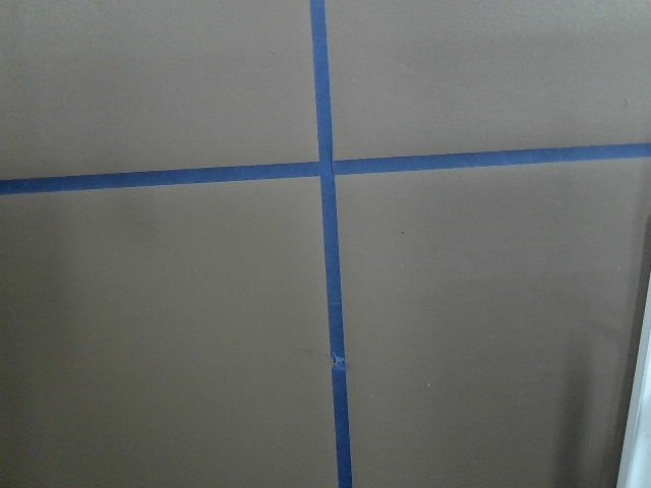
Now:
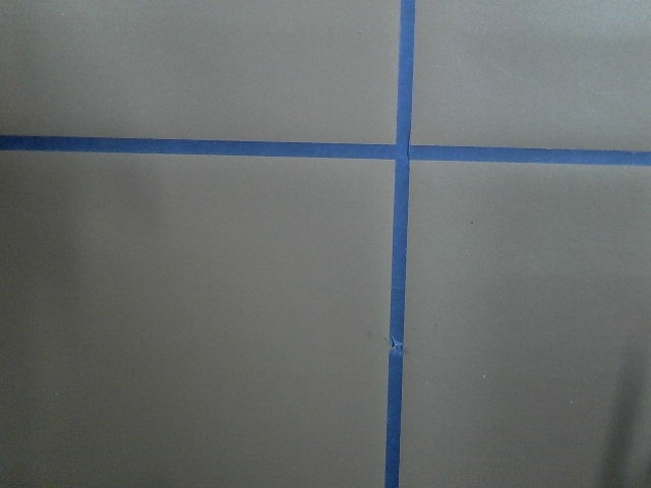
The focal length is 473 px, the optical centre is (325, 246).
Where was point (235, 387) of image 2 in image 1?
[182, 415]
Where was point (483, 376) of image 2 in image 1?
[428, 385]
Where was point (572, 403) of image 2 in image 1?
[519, 404]
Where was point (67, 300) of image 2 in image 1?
[8, 341]
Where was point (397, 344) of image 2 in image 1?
[338, 359]
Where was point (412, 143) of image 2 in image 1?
[335, 159]
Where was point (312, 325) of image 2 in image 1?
[253, 348]
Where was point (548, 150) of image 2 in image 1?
[473, 154]
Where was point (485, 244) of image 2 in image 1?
[418, 253]
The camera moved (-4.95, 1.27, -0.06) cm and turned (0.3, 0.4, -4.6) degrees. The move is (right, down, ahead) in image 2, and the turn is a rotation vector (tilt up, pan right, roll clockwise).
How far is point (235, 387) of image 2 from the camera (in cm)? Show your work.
Match in image 1: (182, 415)
Lens distortion: small
Corrected for the turn = (182, 415) rotated by (-0.3, -0.4, 4.6) degrees = (165, 406)
Shift in x = 165 - 235 = -70 px
Pixels from centre = 165 - 325 = -160 px
Depth = (focal length * move right - pixels from centre * move ahead) / shift = (473 * (-4.95) - (-160) * (-0.06)) / (-70) = (-2341.35 - 9.6) / (-70) = -2350.95 / (-70) = 33.6 cm
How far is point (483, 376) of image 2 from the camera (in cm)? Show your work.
Match in image 1: (428, 385)
Lens distortion: small
Corrected for the turn = (428, 385) rotated by (-0.3, -0.4, 4.6) degrees = (413, 395)
Shift in x = 413 - 483 = -70 px
Pixels from centre = 413 - 325 = 88 px
Depth = (focal length * move right - pixels from centre * move ahead) / shift = (473 * (-4.95) - 88 * (-0.06)) / (-70) = (-2341.35 - (-5.28)) / (-70) = -2336.07 / (-70) = 33.4 cm
